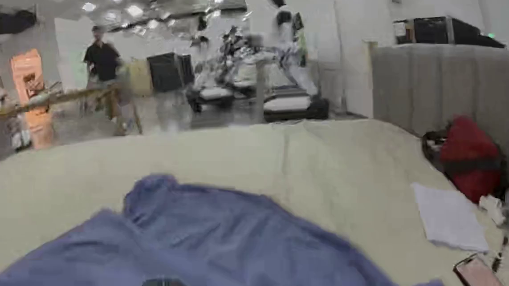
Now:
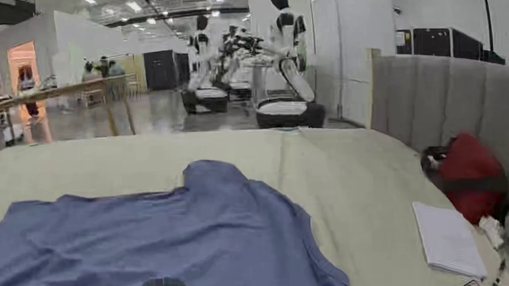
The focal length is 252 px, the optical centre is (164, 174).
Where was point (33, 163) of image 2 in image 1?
[42, 166]
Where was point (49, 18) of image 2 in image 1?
[51, 26]
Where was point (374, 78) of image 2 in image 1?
[372, 69]
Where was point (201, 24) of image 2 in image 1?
[202, 25]
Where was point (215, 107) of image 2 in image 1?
[221, 106]
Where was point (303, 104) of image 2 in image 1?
[307, 99]
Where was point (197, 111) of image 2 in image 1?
[203, 110]
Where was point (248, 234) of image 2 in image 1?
[253, 221]
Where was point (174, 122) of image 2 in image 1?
[180, 122]
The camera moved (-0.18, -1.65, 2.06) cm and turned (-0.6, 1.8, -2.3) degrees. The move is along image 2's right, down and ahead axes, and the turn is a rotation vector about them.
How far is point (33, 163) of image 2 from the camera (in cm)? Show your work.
In image 1: (42, 166)
Lens distortion: too large to triangulate
Estimated depth ≈ 97.7 cm
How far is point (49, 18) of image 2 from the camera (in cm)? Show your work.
In image 1: (51, 26)
Lens distortion: too large to triangulate
Estimated depth ≈ 576.0 cm
